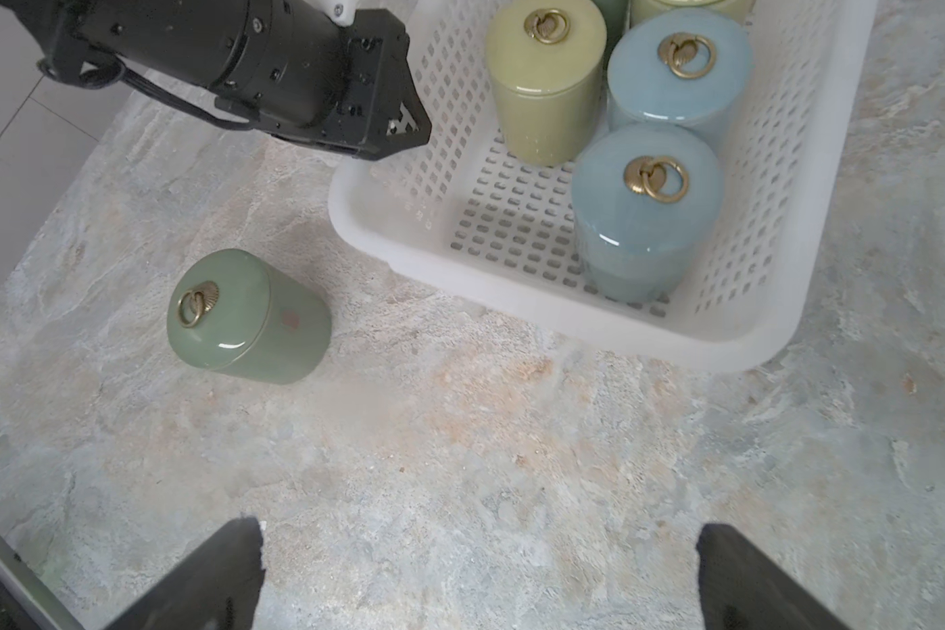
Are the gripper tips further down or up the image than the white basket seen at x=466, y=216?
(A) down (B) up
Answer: A
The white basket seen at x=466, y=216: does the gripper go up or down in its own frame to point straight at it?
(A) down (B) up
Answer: A
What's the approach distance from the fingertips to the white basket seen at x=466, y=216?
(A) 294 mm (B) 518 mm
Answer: A
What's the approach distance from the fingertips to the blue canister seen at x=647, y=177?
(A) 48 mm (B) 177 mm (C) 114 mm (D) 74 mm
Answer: B
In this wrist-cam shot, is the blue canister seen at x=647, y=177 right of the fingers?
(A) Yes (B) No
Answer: A
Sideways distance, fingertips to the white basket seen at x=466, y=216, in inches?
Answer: 0.5 in to the left
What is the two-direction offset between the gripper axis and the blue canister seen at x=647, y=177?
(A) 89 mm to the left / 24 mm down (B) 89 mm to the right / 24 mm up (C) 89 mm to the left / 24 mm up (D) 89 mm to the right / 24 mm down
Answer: B
